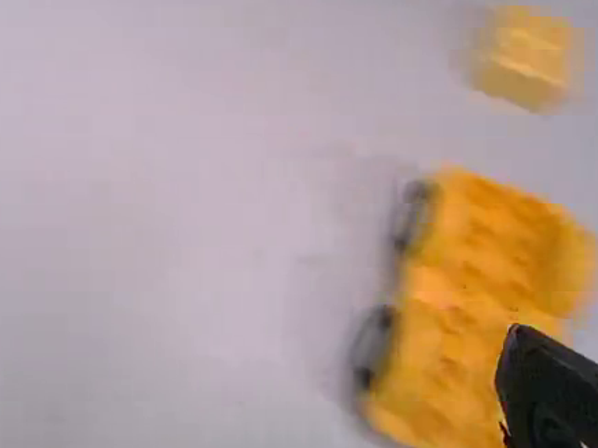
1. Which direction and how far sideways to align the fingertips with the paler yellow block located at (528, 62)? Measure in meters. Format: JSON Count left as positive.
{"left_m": -0.123}
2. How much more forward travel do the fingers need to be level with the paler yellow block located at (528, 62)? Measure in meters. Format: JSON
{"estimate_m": 0.148}
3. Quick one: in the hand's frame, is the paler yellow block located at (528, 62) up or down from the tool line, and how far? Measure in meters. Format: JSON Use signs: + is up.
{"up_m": 0.013}
